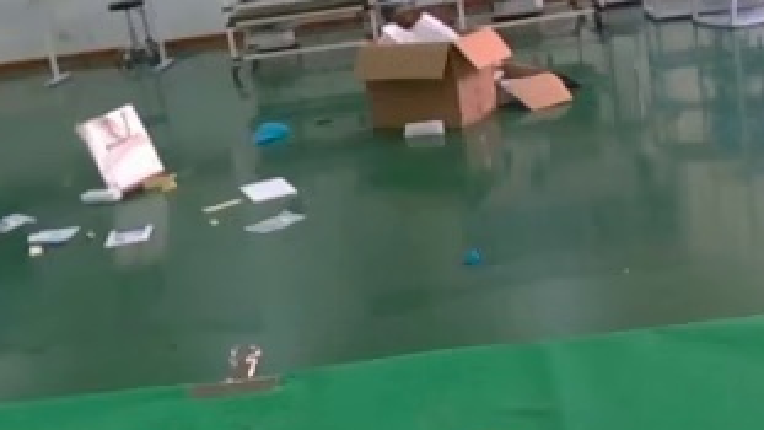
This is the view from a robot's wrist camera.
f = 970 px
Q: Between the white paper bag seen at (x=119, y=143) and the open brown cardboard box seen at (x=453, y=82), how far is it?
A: Best guess: 1450 millimetres.
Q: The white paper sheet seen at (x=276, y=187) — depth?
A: About 4151 millimetres from the camera.
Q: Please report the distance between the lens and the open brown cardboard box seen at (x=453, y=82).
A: Estimated at 4294 millimetres.
